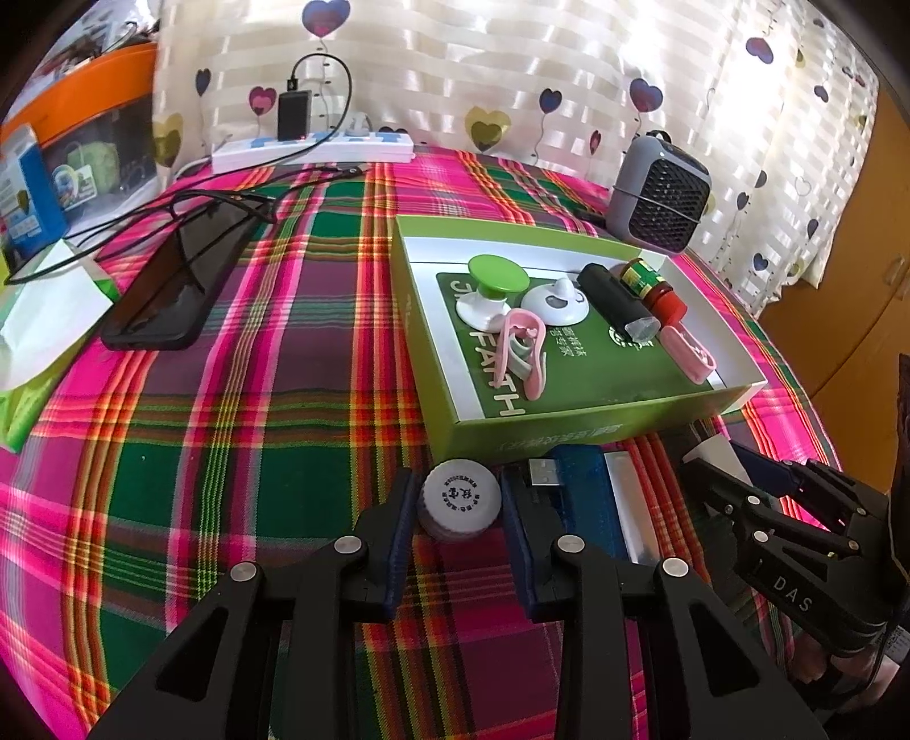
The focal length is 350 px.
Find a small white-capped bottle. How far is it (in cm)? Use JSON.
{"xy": [459, 498], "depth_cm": 10.8}
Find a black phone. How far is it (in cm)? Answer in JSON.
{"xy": [171, 290], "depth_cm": 15.1}
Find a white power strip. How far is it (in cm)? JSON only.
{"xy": [317, 155], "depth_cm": 32.0}
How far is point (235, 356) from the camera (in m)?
0.144
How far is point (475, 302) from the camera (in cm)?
18.5
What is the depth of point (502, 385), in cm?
16.3
